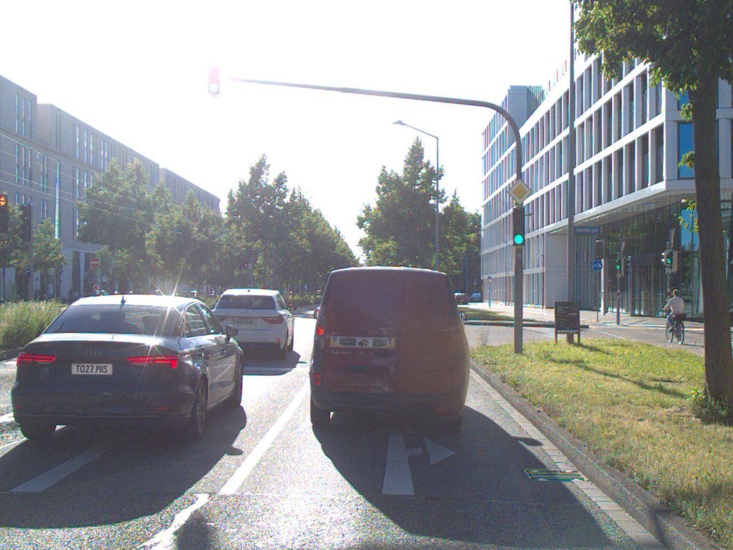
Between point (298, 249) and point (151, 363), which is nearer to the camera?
point (151, 363)

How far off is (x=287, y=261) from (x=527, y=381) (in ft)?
200

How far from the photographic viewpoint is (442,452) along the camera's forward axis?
8606mm

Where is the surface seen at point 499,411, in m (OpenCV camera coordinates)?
(1.74, 1.70, 11.57)

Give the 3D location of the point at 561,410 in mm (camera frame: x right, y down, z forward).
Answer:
(2334, 1542, 10566)

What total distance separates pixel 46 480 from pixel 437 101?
1445cm

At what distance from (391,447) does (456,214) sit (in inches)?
2161

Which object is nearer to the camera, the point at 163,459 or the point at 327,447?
the point at 163,459

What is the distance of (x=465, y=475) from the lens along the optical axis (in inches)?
299

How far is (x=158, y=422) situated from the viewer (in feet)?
26.8

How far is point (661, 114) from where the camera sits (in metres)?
46.1

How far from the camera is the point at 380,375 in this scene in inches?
374

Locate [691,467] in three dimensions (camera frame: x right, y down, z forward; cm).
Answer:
(260, 147, 701)

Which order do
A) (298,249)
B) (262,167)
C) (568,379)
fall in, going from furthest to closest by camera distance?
1. (298,249)
2. (262,167)
3. (568,379)

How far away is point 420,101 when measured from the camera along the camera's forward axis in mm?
20029

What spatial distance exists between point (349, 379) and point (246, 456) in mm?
1704

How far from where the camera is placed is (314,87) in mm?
20080

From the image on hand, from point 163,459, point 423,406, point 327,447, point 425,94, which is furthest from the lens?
point 425,94

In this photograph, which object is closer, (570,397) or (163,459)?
(163,459)

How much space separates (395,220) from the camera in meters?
62.3

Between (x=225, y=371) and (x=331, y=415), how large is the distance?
51.4 inches

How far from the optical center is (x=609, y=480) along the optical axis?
7.27m

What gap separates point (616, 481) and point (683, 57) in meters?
5.05
